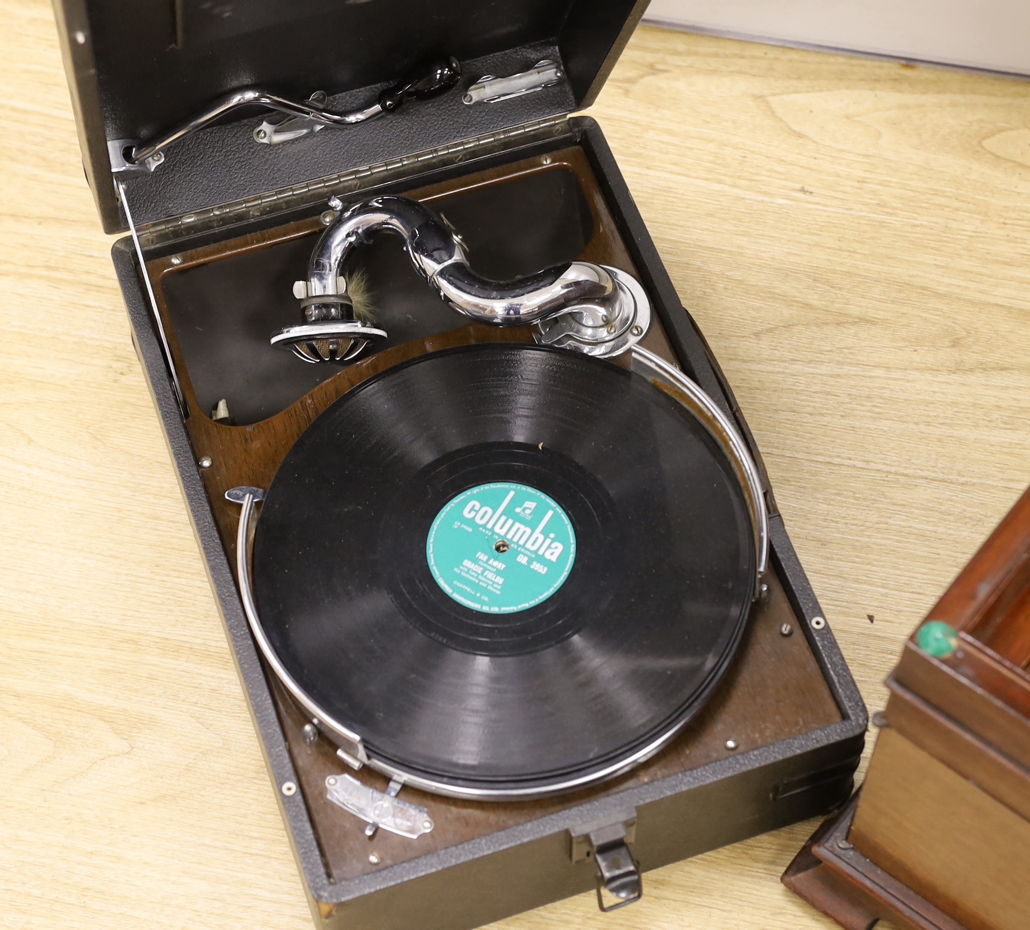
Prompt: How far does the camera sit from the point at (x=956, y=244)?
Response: 50.5 in.

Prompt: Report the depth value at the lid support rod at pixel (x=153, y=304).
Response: 44.6 in.

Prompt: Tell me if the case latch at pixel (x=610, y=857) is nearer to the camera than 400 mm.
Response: No.

